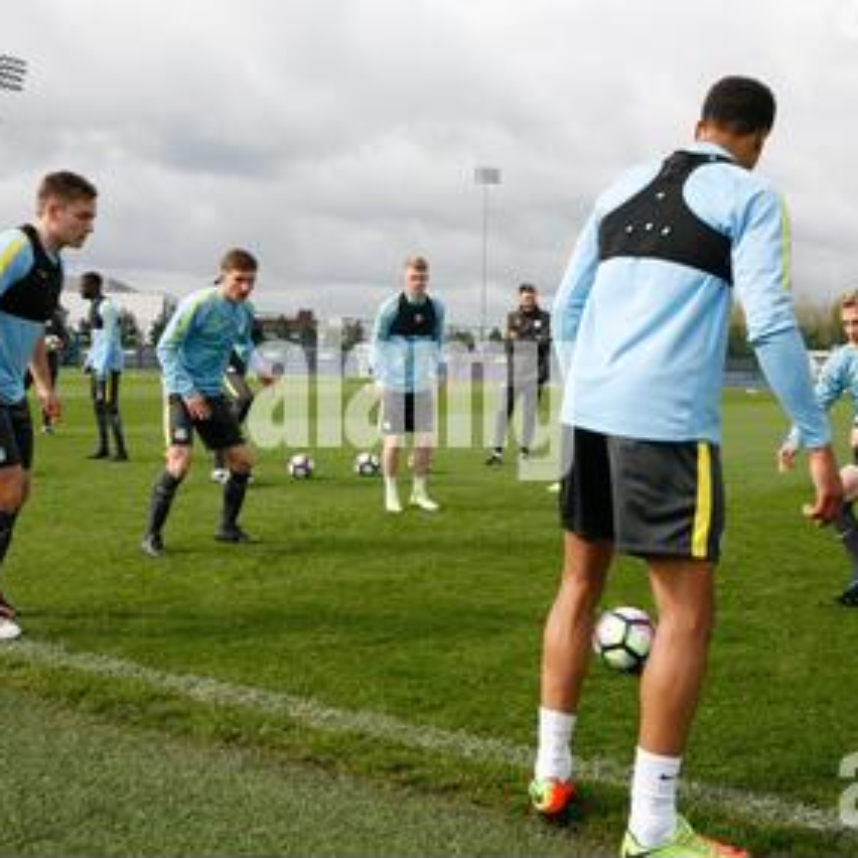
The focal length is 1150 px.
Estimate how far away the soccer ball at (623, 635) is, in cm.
456.6
